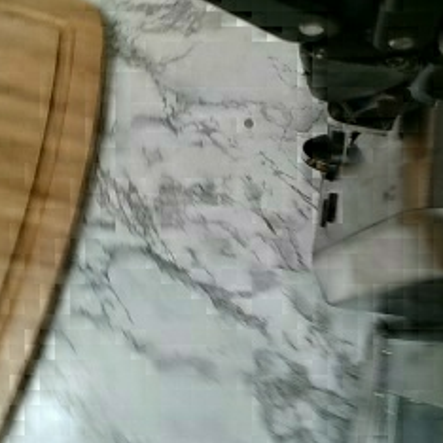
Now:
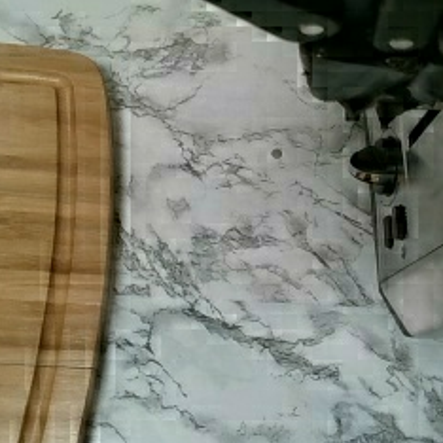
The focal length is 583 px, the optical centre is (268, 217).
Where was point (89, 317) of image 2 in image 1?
[58, 241]
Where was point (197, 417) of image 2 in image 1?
[138, 340]
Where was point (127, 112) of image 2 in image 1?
[121, 61]
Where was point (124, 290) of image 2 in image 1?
[92, 222]
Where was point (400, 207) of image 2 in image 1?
[333, 194]
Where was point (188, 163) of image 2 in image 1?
[168, 118]
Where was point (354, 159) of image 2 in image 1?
[308, 145]
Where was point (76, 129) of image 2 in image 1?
[72, 70]
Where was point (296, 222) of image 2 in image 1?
[254, 188]
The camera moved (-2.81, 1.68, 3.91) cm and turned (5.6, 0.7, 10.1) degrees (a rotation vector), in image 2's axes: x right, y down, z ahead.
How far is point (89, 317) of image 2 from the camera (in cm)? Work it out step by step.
Same point in image 1: (58, 241)
Lens distortion: small
Corrected for the turn = (58, 241) rotated by (-5.6, -0.7, -10.1) degrees = (60, 336)
Disparity in x = 60 - 89 = -29 px
Pixels from centre = 60 - 268 = -208 px
Depth = (focal length * move right - pixels from centre * move ahead) / disparity = (583 * (-2.81) - (-208) * 3.91) / (-29) = (-1638.23 - (-813.28)) / (-29) = -824.95 / (-29) = 28.4 cm
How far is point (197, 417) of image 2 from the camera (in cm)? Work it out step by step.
Same point in image 1: (138, 340)
Lens distortion: small
Corrected for the turn = (138, 340) rotated by (-5.6, -0.7, -10.1) degrees = (156, 424)
Disparity in x = 156 - 197 = -41 px
Pixels from centre = 156 - 268 = -112 px
Depth = (focal length * move right - pixels from centre * move ahead) / disparity = (583 * (-2.81) - (-112) * 3.91) / (-41) = (-1638.23 - (-437.92)) / (-41) = -1200.31 / (-41) = 29.3 cm
